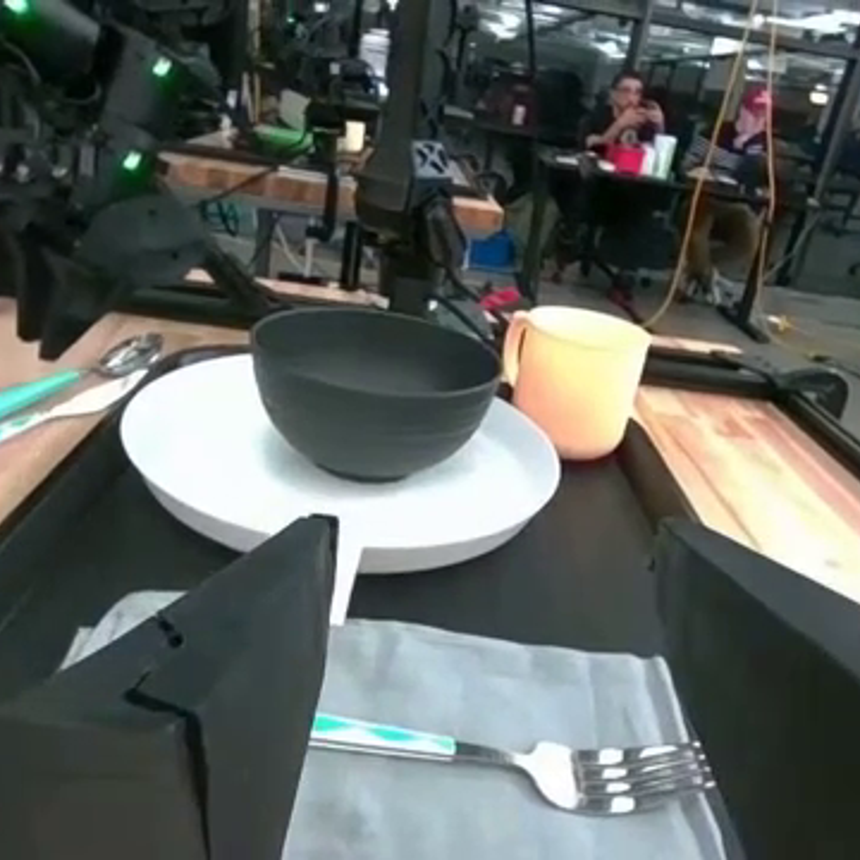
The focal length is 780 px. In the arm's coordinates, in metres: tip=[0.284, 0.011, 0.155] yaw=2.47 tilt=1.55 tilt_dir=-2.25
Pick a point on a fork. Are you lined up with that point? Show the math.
Fork: at (615, 779)
Where the gripper would land if lowered straight down: below the image
Gap right in the image: about 0.074 m
Gap up in the image: about 0.120 m
Image right, in the arm's axes = (cos(yaw), sin(yaw)) = (cos(2.47), sin(2.47)) = (-0.783, 0.622)
Image up, in the arm's axes = (-sin(yaw), cos(yaw)) = (-0.622, -0.783)
Move = gap right * image right + gap up * image up = 0.074 * (-0.783, 0.622) + 0.120 * (-0.622, -0.783) = (-0.133, -0.048) m
Target = tip + move = (0.284, 0.011) + (-0.133, -0.048) = (0.151, -0.037) m
Length of the move = sqrt((-0.133)^2 + (-0.048)^2) = 0.141 m
Lined up (within 0.02 m)? 0.141 >= 0.02, so no
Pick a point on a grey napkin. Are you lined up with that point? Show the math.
Grey napkin: at (502, 693)
Where the gripper would land if lowered straight down: below the image
Gap right in the image: about 0.036 m
Gap up in the image: about 0.157 m
Image right, in the arm's axes = (cos(yaw), sin(yaw)) = (cos(2.47), sin(2.47)) = (-0.783, 0.622)
Image up, in the arm's axes = (-sin(yaw), cos(yaw)) = (-0.622, -0.783)
Move = gap right * image right + gap up * image up = 0.036 * (-0.783, 0.622) + 0.157 * (-0.622, -0.783) = (-0.126, -0.101) m
Target = tip + move = (0.284, 0.011) + (-0.126, -0.101) = (0.158, -0.090) m
Length of the move = sqrt((-0.126)^2 + (-0.101)^2) = 0.161 m
Lined up (within 0.02 m)? 0.161 >= 0.02, so no
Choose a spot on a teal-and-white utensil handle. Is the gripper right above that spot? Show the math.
Teal-and-white utensil handle: at (338, 732)
Where the gripper would land if lowered straight down: below the image
Gap right in the image: about -0.028 m
Gap up in the image: about 0.126 m
Image right, in the arm's axes = (cos(yaw), sin(yaw)) = (cos(2.47), sin(2.47)) = (-0.783, 0.622)
Image up, in the arm's axes = (-sin(yaw), cos(yaw)) = (-0.622, -0.783)
Move = gap right * image right + gap up * image up = -0.028 * (-0.783, 0.622) + 0.126 * (-0.622, -0.783) = (-0.056, -0.116) m
Target = tip + move = (0.284, 0.011) + (-0.056, -0.116) = (0.228, -0.105) m
Length of the move = sqrt((-0.056)^2 + (-0.116)^2) = 0.129 m
Lined up (within 0.02 m)? 0.129 >= 0.02, so no
